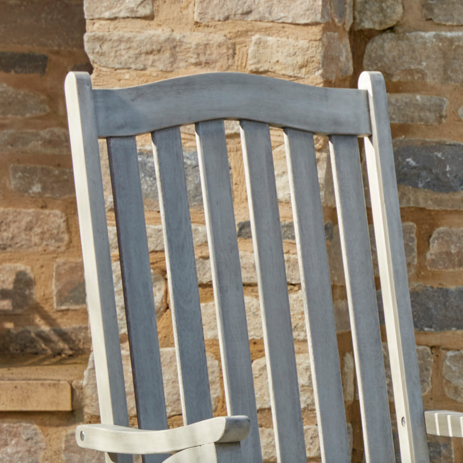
Estimate the actual length of the curved top rail. Answer in m. 0.49
Give the true size of the sandstone block seen at [158, 50] along its longest axis. Answer in m. 0.34
